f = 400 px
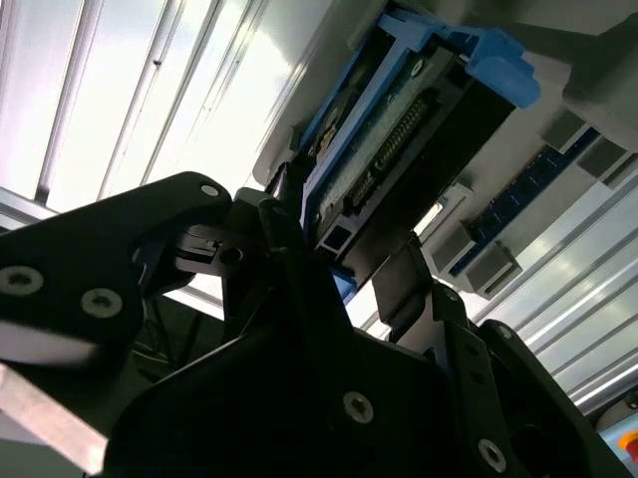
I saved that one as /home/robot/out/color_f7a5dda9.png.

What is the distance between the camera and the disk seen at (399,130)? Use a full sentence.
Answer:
The disk seen at (399,130) lies at roughly 4.2 inches from the camera.
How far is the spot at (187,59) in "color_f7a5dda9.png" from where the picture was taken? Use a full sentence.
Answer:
Along the camera's viewing axis, the spot at (187,59) in "color_f7a5dda9.png" is 9.4 inches out.
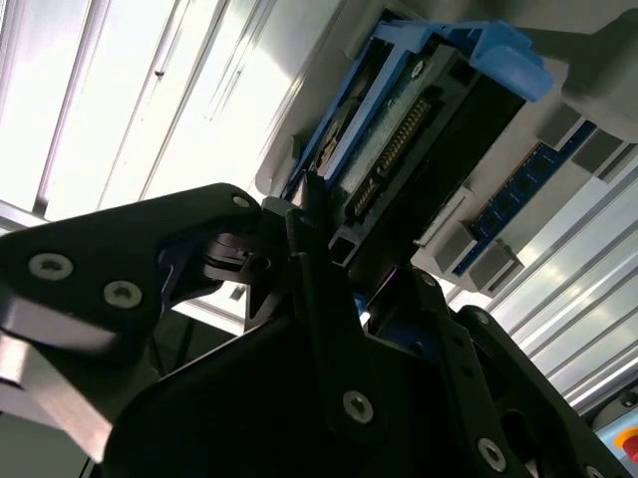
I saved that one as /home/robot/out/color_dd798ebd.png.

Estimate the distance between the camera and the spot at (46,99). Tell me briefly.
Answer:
The spot at (46,99) sits 9.8 inches from the camera.
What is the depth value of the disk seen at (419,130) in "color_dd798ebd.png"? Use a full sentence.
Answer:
From the lens, the disk seen at (419,130) in "color_dd798ebd.png" is about 4.4 inches away.
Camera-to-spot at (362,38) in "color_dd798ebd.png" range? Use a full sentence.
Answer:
In camera coordinates, the spot at (362,38) in "color_dd798ebd.png" has a depth of 8.9 inches.
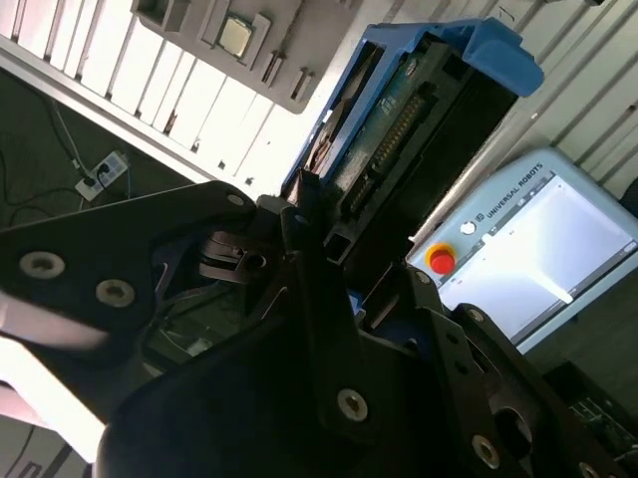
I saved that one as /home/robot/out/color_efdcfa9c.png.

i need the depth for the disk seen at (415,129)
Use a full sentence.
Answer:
The camera's distance to the disk seen at (415,129) comes out to 4.5 inches.
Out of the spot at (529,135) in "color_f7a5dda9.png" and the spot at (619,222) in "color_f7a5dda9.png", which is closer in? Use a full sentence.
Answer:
Of the spot at (529,135) in "color_f7a5dda9.png" and the spot at (619,222) in "color_f7a5dda9.png", the one in front from the camera's view is the spot at (529,135) in "color_f7a5dda9.png".
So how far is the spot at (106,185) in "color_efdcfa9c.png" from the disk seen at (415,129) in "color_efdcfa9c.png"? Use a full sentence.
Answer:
Measured point to point, the spot at (106,185) in "color_efdcfa9c.png" and the disk seen at (415,129) in "color_efdcfa9c.png" are 62.1 inches apart.
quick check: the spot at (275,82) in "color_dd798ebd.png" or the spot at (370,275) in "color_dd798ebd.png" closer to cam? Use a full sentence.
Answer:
Comparing the spot at (275,82) in "color_dd798ebd.png" and the spot at (370,275) in "color_dd798ebd.png", the smaller distance from the camera belongs to the spot at (370,275) in "color_dd798ebd.png".
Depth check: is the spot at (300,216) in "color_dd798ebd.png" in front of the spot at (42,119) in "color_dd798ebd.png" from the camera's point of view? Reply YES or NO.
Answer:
YES
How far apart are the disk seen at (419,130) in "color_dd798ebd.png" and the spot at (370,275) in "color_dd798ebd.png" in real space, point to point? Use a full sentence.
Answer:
The distance separating the disk seen at (419,130) in "color_dd798ebd.png" and the spot at (370,275) in "color_dd798ebd.png" is roughly 1.8 inches.
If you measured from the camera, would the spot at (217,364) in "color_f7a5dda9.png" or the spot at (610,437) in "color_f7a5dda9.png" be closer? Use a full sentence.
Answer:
Of the spot at (217,364) in "color_f7a5dda9.png" and the spot at (610,437) in "color_f7a5dda9.png", the shallower in depth is the spot at (217,364) in "color_f7a5dda9.png".
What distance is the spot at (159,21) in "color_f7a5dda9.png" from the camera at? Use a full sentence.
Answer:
The z-distance from the camera to the spot at (159,21) in "color_f7a5dda9.png" is 9.0 inches.
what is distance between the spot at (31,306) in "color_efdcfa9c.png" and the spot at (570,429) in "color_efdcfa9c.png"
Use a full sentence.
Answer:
The real-world distance between the spot at (31,306) in "color_efdcfa9c.png" and the spot at (570,429) in "color_efdcfa9c.png" is approximately 4.3 inches.
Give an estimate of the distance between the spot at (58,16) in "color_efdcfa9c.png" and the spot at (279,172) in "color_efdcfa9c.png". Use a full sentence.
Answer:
The estimated distance from the spot at (279,172) in "color_efdcfa9c.png" to the spot at (58,16) in "color_efdcfa9c.png" is 12.1 inches.
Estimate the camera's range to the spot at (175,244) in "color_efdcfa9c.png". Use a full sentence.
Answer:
The spot at (175,244) in "color_efdcfa9c.png" has a depth from the camera of 3.6 inches.
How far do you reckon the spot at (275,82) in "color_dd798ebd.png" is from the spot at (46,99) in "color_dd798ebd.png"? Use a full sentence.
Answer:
The distance of the spot at (275,82) in "color_dd798ebd.png" from the spot at (46,99) in "color_dd798ebd.png" is about 5.8 inches.
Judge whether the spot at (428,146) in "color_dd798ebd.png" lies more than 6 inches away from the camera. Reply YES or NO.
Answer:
NO
